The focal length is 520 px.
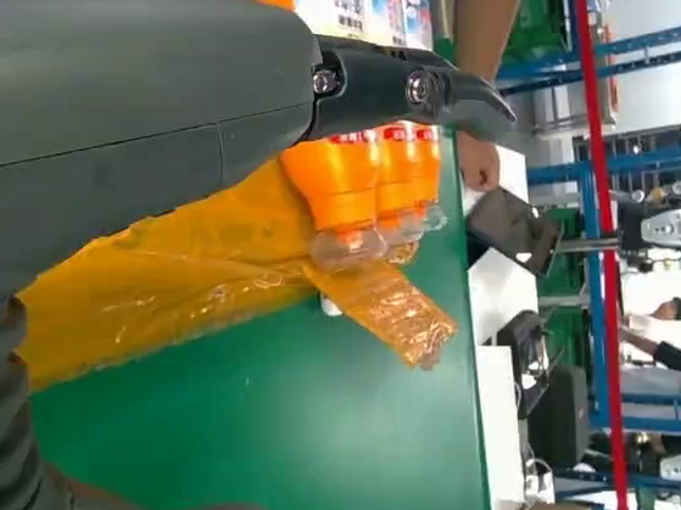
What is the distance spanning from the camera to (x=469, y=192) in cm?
80.9

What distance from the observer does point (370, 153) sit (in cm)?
38.7

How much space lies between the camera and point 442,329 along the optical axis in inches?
16.11

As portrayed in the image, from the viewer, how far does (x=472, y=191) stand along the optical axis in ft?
2.648
